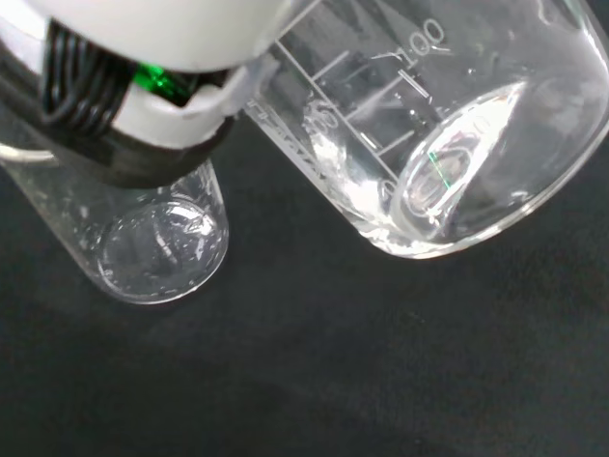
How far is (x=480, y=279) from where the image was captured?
0.248 metres

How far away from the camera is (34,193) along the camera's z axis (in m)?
0.188

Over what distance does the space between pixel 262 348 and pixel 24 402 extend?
0.091 m

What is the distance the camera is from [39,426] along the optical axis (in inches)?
8.66

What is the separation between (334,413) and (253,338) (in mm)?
44

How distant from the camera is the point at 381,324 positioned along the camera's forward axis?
0.238 m

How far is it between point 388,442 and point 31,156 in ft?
0.496

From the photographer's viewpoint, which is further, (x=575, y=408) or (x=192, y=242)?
(x=192, y=242)

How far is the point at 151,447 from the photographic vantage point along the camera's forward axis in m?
0.214

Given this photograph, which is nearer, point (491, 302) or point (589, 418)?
point (589, 418)

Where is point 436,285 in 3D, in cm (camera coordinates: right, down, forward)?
(5.6, 2.4, 24.8)

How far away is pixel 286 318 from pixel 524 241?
10.9cm

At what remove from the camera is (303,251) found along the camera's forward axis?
0.259m

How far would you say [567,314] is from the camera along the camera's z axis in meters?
0.238

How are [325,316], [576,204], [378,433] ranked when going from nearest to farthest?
[378,433]
[325,316]
[576,204]

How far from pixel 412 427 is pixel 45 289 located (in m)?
0.161

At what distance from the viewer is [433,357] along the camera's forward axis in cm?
23.0

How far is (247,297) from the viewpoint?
0.812ft

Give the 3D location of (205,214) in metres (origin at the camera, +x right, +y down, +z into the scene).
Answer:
(-0.041, -0.006, 0.244)

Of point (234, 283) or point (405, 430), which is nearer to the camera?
point (405, 430)

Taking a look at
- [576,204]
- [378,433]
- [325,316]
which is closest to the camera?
[378,433]

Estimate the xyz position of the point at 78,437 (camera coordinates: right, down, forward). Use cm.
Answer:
(-8.2, 7.6, 21.7)
